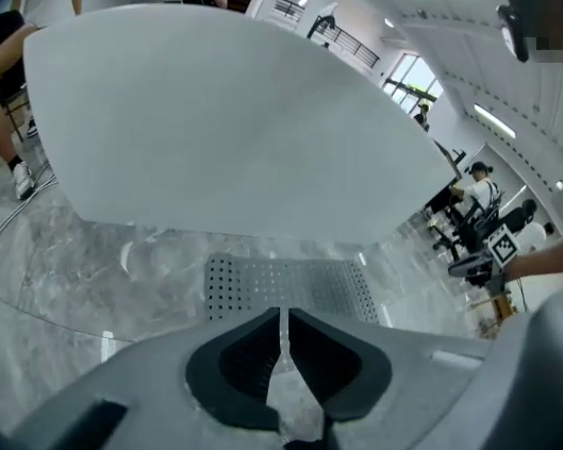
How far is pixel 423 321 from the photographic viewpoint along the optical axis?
64.9 cm

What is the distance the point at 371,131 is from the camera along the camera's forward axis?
322 millimetres

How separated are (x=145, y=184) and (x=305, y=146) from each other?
1.342ft

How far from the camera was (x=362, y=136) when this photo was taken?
0.33 m

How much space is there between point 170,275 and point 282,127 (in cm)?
48.2

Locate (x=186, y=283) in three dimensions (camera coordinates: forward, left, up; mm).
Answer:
(408, 273, -167)

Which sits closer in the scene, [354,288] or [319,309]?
[319,309]

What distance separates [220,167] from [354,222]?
1.808 ft

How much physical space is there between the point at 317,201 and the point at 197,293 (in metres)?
0.45

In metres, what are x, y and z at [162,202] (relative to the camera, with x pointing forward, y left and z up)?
(0.393, 0.335, 0.065)

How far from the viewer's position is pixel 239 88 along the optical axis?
229mm

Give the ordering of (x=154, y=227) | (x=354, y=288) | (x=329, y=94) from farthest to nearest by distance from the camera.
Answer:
(x=354, y=288)
(x=154, y=227)
(x=329, y=94)

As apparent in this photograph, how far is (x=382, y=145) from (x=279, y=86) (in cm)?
29.5

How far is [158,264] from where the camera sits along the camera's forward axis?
1.318 ft

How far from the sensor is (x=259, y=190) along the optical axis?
1.408 ft

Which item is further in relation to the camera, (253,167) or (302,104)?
(253,167)

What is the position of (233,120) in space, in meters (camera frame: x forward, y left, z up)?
(0.274, 0.093, 0.201)

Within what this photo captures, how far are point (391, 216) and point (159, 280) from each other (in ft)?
3.01

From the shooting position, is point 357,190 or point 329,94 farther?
point 357,190

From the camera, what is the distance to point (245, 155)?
340 millimetres

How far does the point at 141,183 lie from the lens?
32.8 cm

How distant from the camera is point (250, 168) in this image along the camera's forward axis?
36.9cm

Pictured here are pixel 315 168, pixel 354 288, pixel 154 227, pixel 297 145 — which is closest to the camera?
pixel 297 145
